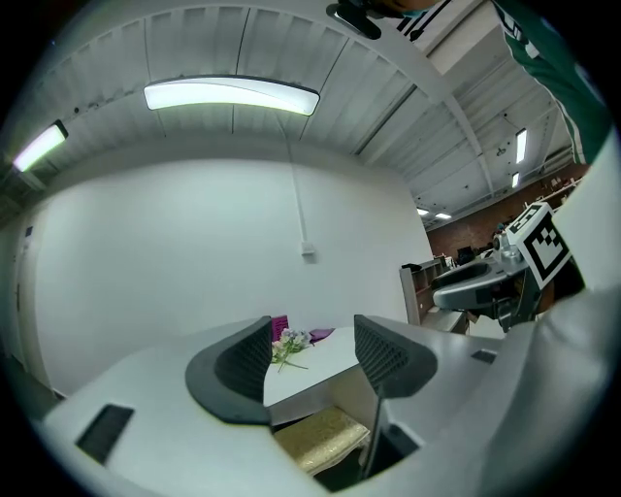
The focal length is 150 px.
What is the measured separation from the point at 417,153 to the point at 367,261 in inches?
72.19

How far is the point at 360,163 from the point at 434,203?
3.079 meters

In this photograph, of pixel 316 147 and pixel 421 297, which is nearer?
pixel 421 297

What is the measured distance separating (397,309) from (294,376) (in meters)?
1.125

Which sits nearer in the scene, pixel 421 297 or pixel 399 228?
pixel 421 297

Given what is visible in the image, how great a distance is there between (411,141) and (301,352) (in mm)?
2409

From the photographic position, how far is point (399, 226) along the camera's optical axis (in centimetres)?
149.0

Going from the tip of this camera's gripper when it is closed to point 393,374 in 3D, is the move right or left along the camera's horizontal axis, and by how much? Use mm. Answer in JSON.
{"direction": "right", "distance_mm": 33}

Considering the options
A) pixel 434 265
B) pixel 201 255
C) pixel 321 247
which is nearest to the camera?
pixel 201 255

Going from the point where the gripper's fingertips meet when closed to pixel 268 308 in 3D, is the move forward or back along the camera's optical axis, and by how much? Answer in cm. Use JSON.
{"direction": "forward", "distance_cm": 70.2}

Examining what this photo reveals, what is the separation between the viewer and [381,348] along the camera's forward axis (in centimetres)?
6.5

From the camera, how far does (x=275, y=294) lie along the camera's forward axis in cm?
85.0

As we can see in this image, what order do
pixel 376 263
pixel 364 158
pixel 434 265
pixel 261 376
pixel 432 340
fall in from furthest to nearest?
pixel 364 158 → pixel 434 265 → pixel 376 263 → pixel 261 376 → pixel 432 340

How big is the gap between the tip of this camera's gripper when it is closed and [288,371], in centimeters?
53.9

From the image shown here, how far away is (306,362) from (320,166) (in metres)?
1.496

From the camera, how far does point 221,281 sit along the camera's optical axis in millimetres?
756

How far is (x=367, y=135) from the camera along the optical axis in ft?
4.493

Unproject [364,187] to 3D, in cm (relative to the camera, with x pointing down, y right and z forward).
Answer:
(-64.0, 57.7, 145.4)

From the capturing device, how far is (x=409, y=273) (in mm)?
1187

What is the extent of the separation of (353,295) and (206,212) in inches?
46.55

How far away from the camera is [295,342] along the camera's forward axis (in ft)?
2.060

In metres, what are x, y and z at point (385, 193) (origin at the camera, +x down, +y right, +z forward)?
(-0.643, 0.898, 1.580)

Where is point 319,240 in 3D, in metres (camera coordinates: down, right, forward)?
(-0.052, 0.068, 1.068)

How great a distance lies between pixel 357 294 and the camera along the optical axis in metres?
1.050

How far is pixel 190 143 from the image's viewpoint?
895 mm

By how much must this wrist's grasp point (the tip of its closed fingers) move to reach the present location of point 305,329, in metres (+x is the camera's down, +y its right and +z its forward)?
(0.464, -0.041, 0.737)

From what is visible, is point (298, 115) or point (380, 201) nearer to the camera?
point (298, 115)
